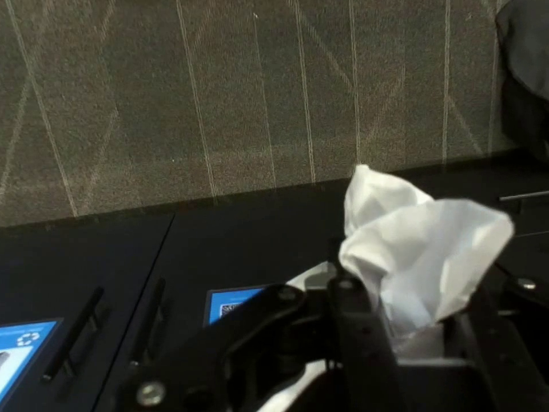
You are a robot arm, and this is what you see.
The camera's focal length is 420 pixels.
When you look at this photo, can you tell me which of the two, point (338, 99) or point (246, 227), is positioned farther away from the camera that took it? point (338, 99)
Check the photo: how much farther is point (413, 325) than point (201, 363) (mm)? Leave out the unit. 26
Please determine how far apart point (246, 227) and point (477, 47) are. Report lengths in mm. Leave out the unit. 622
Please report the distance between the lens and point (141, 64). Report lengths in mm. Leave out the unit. 853
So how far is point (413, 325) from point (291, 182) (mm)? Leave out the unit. 842
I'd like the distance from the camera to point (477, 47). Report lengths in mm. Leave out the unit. 880
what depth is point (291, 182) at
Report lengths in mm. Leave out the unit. 955
